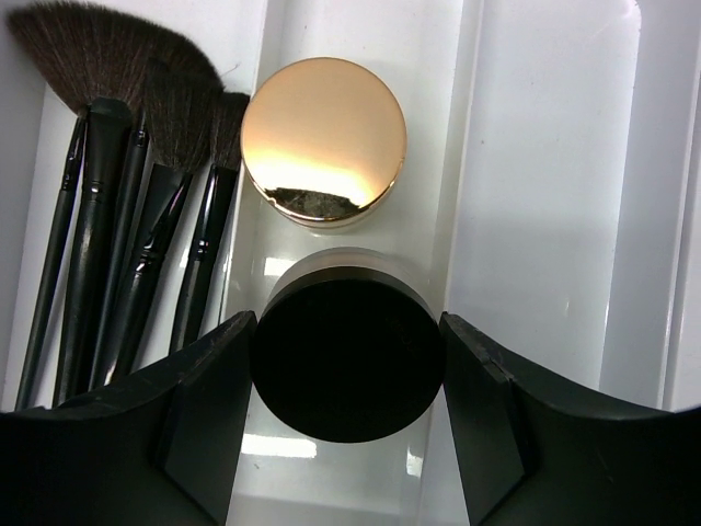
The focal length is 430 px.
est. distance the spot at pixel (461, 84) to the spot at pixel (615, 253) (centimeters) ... 10
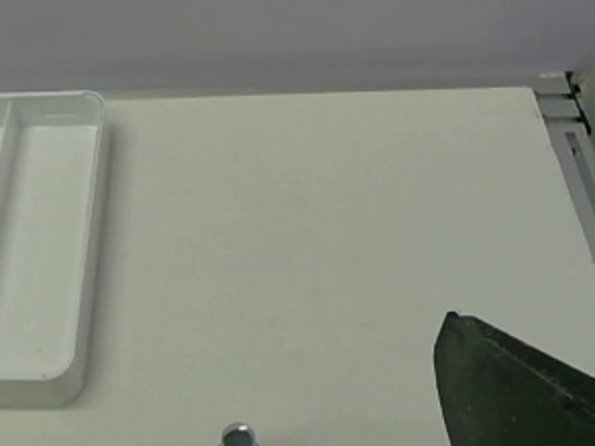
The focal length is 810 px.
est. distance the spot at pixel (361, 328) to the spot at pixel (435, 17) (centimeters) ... 30
